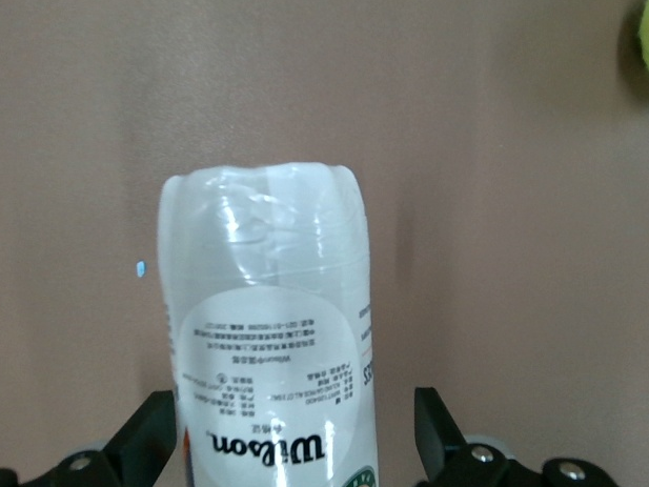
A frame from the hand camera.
How far is the surface at (x=295, y=211) from where the picture was taken, in centimetres? Just the number.
Answer: 12.3
Roughly how much farther back than the can near (x=267, y=352) is the surface at (x=243, y=159), in centimetres? Just the number.
Answer: 5.9
Depth of the surface at (x=77, y=462) from the viewer, in centimetres? Just the number.
Answer: 10.2
what depth is the surface at (x=627, y=41) at
Answer in centimetres. Just the number.
Answer: 19.5
depth of the surface at (x=329, y=420)
Answer in centimetres. Just the number.
Answer: 12.6
What distance separates the surface at (x=22, y=386) from the camera, in centimetres? Just the number.
Answer: 17.9
Say whether the surface at (x=463, y=207) is located less than 25 centimetres from the camera that shot this.
Answer: yep
